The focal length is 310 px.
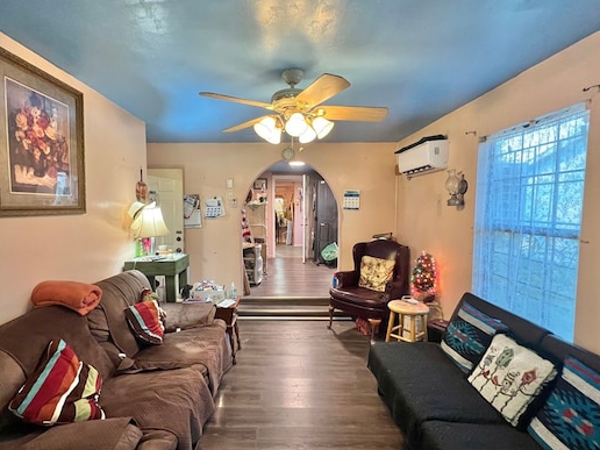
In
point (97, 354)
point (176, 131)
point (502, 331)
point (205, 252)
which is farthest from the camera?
point (205, 252)

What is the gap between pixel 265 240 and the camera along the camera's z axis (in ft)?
24.0

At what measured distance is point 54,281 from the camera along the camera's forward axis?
6.16ft

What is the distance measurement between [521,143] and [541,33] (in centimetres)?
77

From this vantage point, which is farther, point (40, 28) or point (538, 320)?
point (538, 320)

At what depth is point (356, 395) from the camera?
2.55 metres

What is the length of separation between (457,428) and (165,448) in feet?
4.74

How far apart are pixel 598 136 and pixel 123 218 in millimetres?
3532

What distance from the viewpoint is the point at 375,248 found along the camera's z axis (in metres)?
4.38

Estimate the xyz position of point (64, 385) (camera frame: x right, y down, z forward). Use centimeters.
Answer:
(-115, 78, 143)

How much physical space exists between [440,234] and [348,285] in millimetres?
1332

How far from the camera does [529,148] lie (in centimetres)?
230

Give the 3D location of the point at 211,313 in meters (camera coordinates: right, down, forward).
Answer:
(-0.83, 0.82, 2.83)

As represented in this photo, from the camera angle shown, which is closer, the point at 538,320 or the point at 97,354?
the point at 97,354

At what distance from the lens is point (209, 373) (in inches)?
81.7

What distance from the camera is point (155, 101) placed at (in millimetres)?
2755

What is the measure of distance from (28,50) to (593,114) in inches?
127

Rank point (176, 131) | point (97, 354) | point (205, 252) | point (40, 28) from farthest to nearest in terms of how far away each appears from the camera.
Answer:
point (205, 252), point (176, 131), point (97, 354), point (40, 28)

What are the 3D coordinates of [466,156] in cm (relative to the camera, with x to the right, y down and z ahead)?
(154, -64, 308)

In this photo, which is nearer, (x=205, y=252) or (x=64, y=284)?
(x=64, y=284)

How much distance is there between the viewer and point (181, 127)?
12.0ft

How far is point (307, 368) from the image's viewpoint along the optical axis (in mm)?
2965

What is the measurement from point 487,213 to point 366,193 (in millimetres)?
2200
